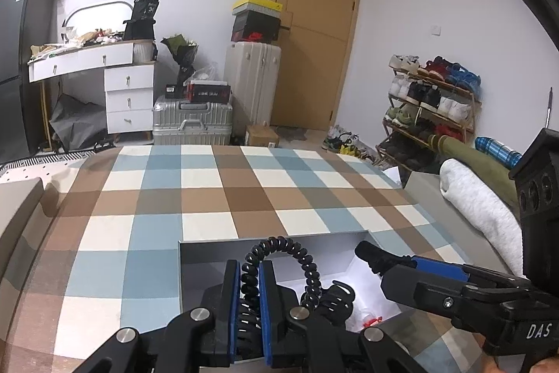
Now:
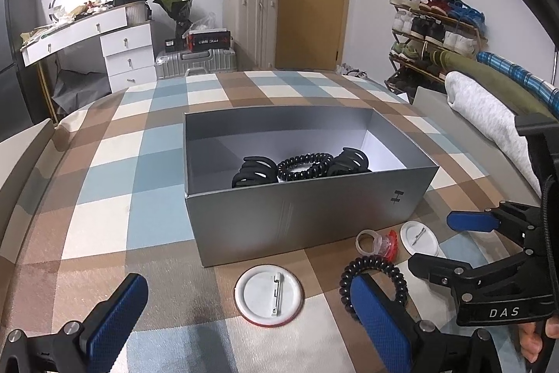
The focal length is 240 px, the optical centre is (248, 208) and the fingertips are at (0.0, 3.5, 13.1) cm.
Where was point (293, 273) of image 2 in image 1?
out of view
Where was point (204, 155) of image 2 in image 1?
[197, 276]
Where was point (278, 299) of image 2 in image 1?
out of view
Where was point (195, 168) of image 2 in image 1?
[187, 286]
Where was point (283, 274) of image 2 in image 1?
out of view
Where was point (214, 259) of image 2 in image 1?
out of view
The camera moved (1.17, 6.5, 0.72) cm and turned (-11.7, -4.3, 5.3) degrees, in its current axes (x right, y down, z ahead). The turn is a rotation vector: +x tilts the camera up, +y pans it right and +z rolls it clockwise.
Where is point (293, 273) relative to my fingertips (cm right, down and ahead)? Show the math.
Match in image 1: out of view, so can't triangulate
Estimated depth ≈ 15.2 cm
Right of the camera = (x - centre x) · depth / focal length = (293 - 248) · 15.2 / 240 = 2.9 cm
Down from the camera = (y - centre y) · depth / focal length = (273 - 208) · 15.2 / 240 = 4.1 cm
From the fingertips = (right, down, depth) - fingertips = (2.9, 4.1, 15.2) - (0.0, 3.5, 13.1) = (2.9, 0.6, 2.1) cm
Between the fingers? no
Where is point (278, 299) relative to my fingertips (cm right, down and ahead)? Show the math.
Match in image 1: out of view, so can't triangulate
Estimated depth ≈ 13.6 cm
Right of the camera ≈ 1.8 cm
Down from the camera ≈ 5.4 cm
From the fingertips = (right, down, depth) - fingertips = (1.8, 5.4, 13.6) - (0.0, 3.5, 13.1) = (1.8, 1.9, 0.5) cm
Between the fingers? no
